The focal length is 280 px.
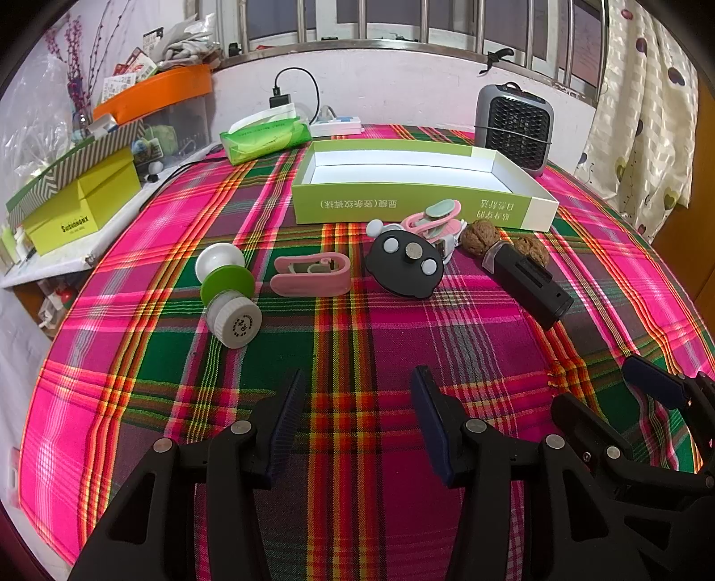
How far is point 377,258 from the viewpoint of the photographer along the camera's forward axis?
0.159m

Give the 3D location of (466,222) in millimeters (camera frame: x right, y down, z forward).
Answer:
(85, -63, 196)

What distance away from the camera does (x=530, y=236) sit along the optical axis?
0.700 ft

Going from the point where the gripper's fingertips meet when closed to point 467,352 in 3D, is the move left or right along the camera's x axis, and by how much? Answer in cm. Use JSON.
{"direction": "right", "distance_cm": 5.8}

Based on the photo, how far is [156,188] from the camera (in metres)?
0.351

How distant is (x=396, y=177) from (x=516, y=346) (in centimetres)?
22.5

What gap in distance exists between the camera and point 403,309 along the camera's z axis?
15.6cm

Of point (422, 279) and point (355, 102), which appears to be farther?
point (355, 102)

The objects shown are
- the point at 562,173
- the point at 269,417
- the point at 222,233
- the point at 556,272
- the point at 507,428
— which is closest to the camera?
the point at 269,417

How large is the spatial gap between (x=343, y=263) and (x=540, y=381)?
13.2cm

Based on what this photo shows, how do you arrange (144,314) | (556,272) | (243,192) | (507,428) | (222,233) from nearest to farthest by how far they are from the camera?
(507,428), (144,314), (556,272), (222,233), (243,192)

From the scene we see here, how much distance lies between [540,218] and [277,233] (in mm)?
236

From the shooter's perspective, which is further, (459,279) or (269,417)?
(459,279)

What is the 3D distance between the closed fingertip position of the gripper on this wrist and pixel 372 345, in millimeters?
18

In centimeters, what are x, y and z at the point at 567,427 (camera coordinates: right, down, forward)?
(9.9, 5.8, 9.2)

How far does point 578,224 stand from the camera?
23.9cm

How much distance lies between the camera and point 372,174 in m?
0.289

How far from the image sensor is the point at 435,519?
81 millimetres

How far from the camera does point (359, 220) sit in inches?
8.40

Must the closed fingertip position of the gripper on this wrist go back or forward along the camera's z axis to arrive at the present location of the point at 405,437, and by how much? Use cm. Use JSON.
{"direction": "back", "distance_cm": 2.4}

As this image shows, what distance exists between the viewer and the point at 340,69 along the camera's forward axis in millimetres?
450

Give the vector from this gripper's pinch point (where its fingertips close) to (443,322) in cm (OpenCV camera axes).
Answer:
(4.8, -2.4, 1.8)

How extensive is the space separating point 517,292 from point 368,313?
9.6 centimetres

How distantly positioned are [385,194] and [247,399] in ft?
0.548

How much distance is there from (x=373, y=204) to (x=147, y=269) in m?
0.204

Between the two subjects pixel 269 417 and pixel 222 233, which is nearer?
pixel 269 417

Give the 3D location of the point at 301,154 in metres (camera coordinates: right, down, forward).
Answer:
(-0.082, -0.219, 0.356)
